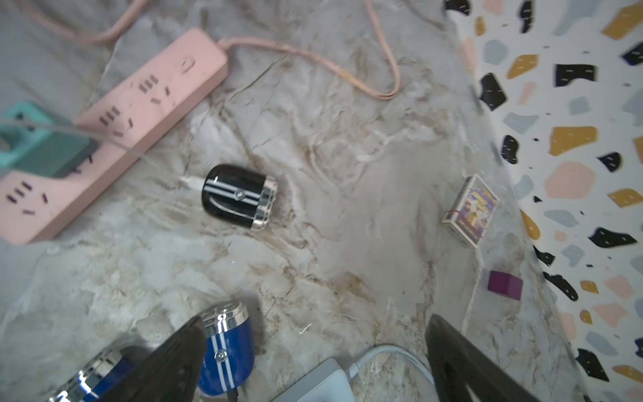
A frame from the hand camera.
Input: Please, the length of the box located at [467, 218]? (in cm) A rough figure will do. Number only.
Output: 9
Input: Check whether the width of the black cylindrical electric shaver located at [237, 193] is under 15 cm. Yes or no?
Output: yes
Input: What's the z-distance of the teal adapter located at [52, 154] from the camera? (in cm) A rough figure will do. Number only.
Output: 16
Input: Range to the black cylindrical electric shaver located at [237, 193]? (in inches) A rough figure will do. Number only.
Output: 9
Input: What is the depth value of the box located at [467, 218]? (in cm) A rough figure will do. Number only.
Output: 33
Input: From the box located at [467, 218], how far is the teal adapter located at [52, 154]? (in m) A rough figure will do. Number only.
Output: 0.44
